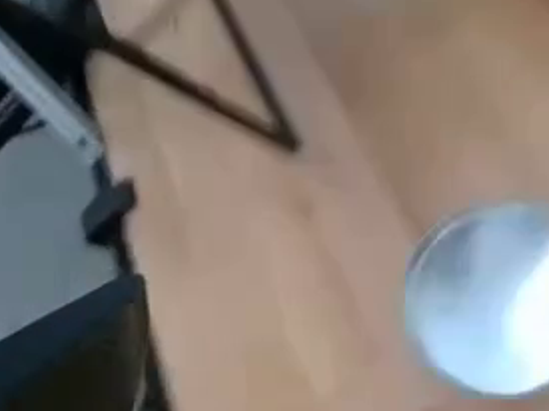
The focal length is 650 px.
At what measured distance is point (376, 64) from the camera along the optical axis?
0.388 meters

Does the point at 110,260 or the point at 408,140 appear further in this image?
the point at 110,260

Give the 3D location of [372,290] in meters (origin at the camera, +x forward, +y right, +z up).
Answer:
(0.352, 0.054, -0.046)

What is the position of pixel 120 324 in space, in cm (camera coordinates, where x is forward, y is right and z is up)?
(9.3, -2.2, -1.7)

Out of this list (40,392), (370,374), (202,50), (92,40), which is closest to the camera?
(40,392)

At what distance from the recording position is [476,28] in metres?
0.351

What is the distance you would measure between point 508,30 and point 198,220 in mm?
234

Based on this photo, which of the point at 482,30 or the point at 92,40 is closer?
the point at 92,40

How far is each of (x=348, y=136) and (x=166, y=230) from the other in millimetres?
157

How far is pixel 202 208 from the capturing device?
450 mm

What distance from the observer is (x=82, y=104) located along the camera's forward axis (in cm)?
57.2

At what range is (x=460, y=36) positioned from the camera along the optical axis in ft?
1.168

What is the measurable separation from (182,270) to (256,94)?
13.0cm

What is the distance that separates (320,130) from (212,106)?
0.080 meters

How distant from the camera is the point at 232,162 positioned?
44.3cm

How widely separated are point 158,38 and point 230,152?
143mm

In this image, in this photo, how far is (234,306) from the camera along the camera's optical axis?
0.411 meters

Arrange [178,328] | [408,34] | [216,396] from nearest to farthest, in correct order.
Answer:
[408,34] → [216,396] → [178,328]

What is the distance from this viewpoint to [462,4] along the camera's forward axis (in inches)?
14.17

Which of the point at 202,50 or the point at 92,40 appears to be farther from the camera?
the point at 202,50

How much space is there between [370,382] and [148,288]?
0.189 m

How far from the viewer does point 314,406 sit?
358 millimetres

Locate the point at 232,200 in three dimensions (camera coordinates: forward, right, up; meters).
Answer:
(0.434, -0.027, 0.004)
